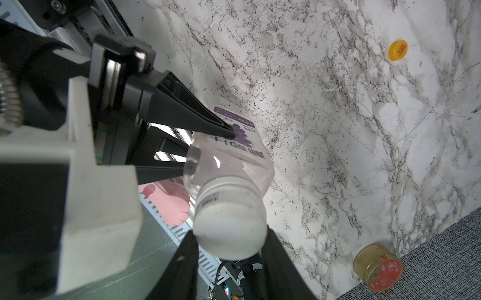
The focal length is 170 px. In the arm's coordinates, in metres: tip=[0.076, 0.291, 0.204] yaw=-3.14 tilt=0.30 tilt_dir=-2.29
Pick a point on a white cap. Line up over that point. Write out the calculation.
White cap: pixel (228, 223)
Spot straight below the gripper: (212, 147)
Offset right in the picture ≈ -0.005 m, after correcting for the viewing angle (in raw pixels, the point is right of the landing spot)
Offset up in the picture ≈ 0.020 m, after correcting for the viewing angle (in raw pixels, the point is below the landing spot)
Picture right, in the arm's axes = (cos(yaw), sin(yaw)) = (cos(-3.14), sin(-3.14)) = (-1.000, -0.002)
Picture up, in the arm's axes = (-sin(yaw), cos(yaw)) = (0.002, -1.000)
Move = offset right × picture right + offset up × picture up = -0.005 × (-1.000, -0.002) + 0.020 × (0.002, -1.000) = (0.005, -0.020) m
Target = tip + move = (0.076, 0.291) + (0.005, -0.020) = (0.081, 0.271) m
Length of the move = √(0.005² + (-0.020)²) = 0.021 m
Lined up before moving (within 0.02 m)? 0.021 ≥ 0.02, so no
